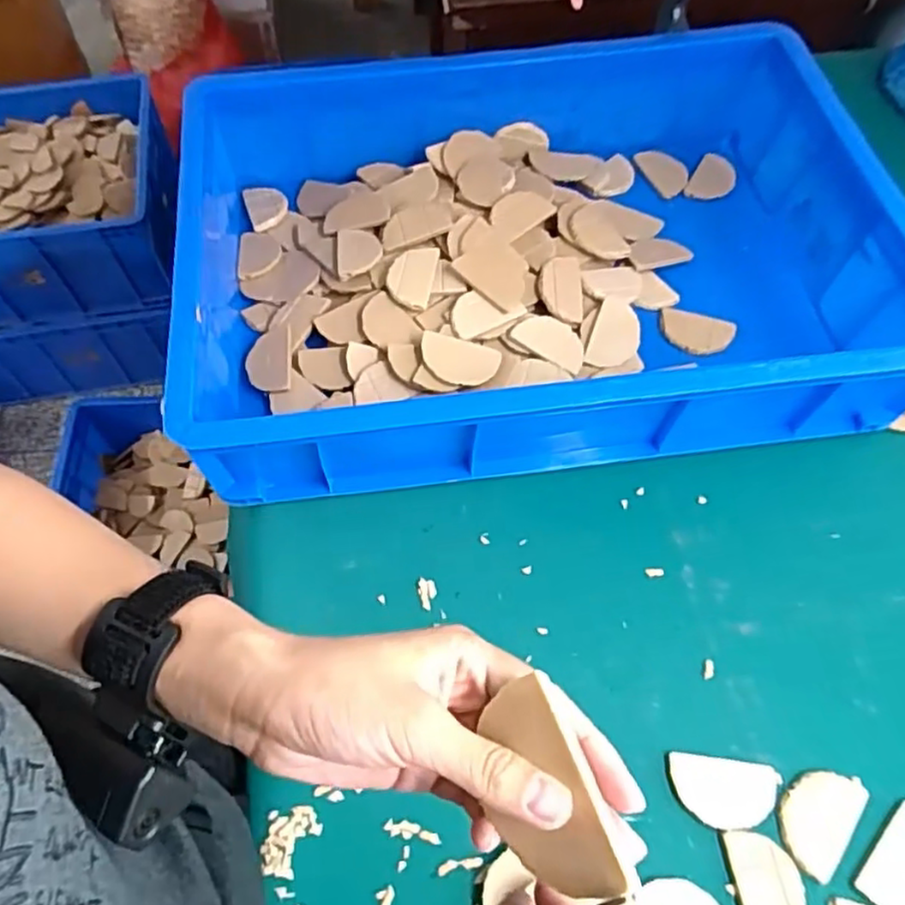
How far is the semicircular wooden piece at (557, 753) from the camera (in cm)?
22.8
